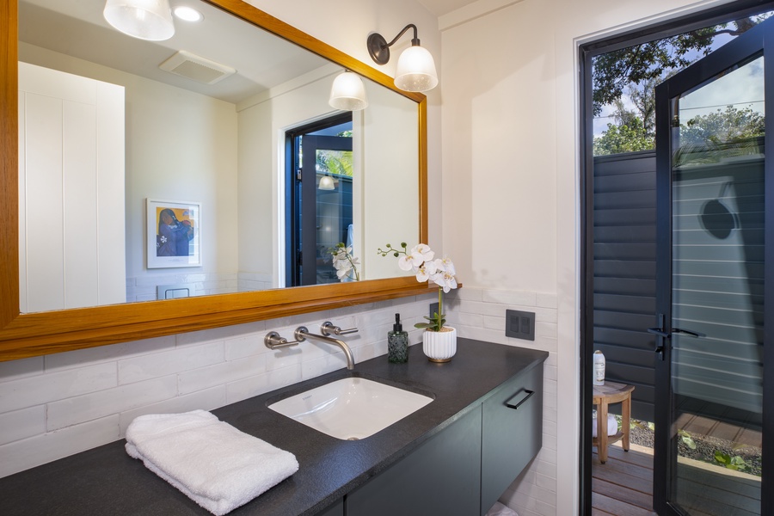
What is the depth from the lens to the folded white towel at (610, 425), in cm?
256.6
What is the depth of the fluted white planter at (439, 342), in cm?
154.5
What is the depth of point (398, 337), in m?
1.540
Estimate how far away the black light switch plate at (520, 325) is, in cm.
176.6
